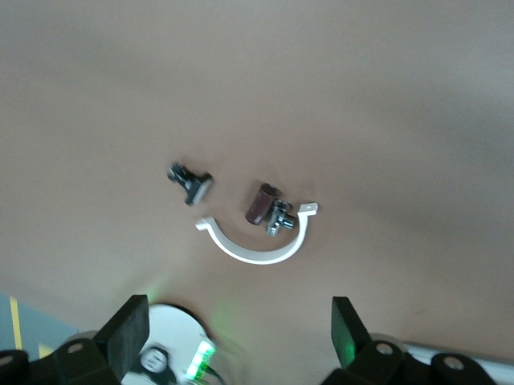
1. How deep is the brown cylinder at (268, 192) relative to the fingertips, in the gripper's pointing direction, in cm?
29.8 cm
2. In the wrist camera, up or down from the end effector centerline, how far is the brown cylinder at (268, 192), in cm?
up by 4.1 cm
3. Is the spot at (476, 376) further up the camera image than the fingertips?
no
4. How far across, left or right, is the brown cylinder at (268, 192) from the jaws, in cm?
right by 2.3 cm
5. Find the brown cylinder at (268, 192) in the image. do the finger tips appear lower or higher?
lower
